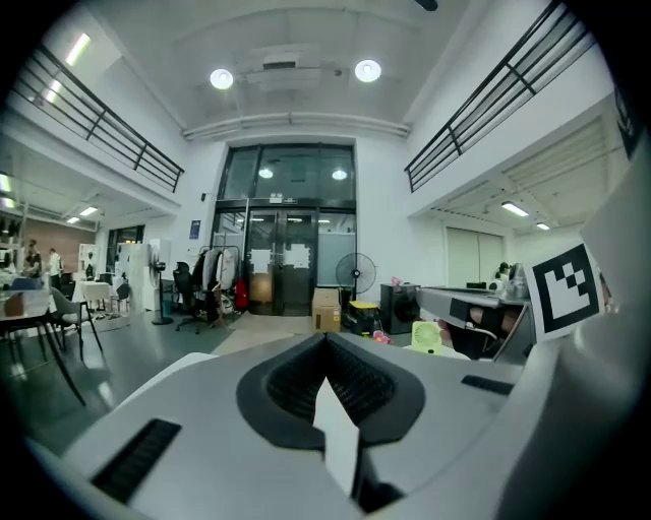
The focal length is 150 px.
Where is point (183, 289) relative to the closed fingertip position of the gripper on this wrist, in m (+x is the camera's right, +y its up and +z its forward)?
(-2.591, -0.511, 2.083)

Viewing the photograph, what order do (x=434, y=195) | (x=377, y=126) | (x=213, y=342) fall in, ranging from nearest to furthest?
(x=213, y=342), (x=434, y=195), (x=377, y=126)

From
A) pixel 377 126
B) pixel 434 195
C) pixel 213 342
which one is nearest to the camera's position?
pixel 213 342

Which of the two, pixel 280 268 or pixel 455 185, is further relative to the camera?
pixel 280 268

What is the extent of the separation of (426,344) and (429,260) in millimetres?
4144

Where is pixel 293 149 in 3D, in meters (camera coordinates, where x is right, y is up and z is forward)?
(-1.036, 3.495, 4.277)

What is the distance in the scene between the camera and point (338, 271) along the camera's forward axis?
3.928 metres

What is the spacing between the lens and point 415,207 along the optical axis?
3.566 metres

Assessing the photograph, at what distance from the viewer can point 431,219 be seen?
404.7 cm

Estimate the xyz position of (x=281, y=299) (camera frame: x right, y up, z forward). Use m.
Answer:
(-1.169, -1.054, 3.888)

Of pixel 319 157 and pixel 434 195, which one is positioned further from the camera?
pixel 319 157

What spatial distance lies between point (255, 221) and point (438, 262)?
538.2 cm

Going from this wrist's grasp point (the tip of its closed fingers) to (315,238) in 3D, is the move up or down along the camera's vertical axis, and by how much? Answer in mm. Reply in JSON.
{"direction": "up", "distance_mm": 607}

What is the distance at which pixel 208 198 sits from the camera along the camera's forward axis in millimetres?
3607

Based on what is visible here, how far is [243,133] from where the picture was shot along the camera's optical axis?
380.3 cm

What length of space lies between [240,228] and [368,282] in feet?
12.494

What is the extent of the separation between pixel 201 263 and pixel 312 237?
9.586 feet

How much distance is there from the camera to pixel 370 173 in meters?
4.008

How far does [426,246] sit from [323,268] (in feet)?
9.861

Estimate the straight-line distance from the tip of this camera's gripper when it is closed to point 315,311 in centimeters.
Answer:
298.5

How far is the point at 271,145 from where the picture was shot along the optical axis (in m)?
4.250

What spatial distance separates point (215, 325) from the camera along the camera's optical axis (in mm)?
2719

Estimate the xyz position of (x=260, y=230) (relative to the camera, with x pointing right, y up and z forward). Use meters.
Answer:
(-1.767, 0.790, 3.980)

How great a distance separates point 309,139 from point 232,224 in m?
3.536

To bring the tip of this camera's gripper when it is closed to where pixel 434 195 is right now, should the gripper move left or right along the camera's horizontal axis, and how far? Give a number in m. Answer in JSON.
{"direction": "right", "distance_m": 2.372}

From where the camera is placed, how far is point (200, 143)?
3.695 meters

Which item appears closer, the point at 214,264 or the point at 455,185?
the point at 455,185
